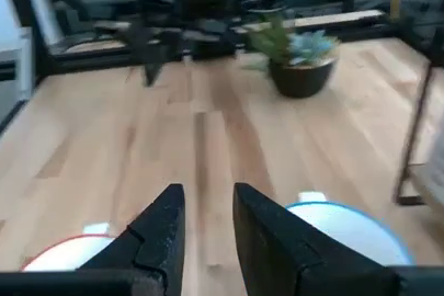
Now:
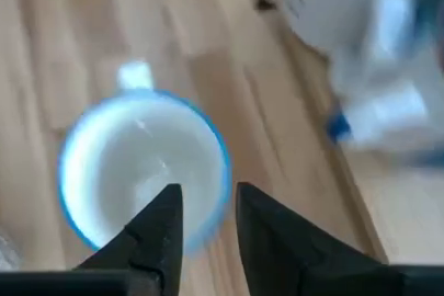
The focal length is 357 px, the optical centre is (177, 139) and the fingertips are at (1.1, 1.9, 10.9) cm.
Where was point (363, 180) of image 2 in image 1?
out of view
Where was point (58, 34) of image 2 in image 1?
[223, 196]
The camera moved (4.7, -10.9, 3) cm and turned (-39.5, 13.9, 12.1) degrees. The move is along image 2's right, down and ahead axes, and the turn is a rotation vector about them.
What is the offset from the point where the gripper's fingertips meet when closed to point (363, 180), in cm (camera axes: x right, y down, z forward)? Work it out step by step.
Match in image 1: out of view, so can't triangulate
Depth ≈ 22.7 cm
Right of the camera = (x - centre x) × depth / focal length = (363 - 177) × 22.7 / 357 = 11.8 cm
Down from the camera = (y - centre y) × depth / focal length = (180 - 139) × 22.7 / 357 = 2.6 cm
From the fingertips = (right, down, depth) - fingertips = (11.8, 2.6, 22.7) - (1.1, 1.9, 10.9) = (10.7, 0.7, 11.8) cm
Is that point where the fingertips would close? no
